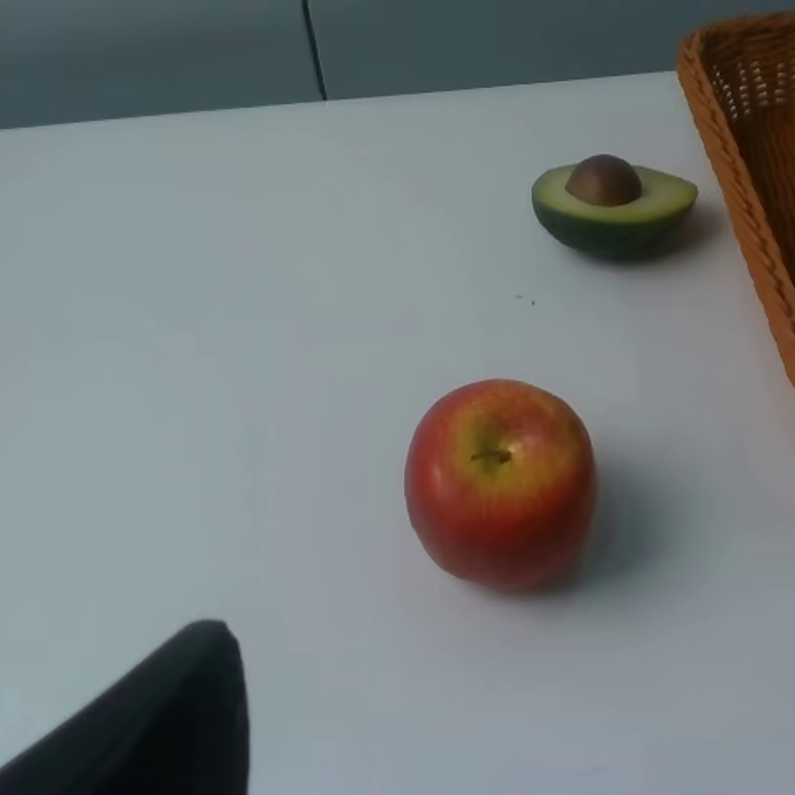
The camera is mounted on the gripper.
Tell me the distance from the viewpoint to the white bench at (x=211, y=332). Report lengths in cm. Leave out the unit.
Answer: 50.1
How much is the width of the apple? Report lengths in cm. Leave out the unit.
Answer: 7.3
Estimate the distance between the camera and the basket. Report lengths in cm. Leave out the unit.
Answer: 42.7
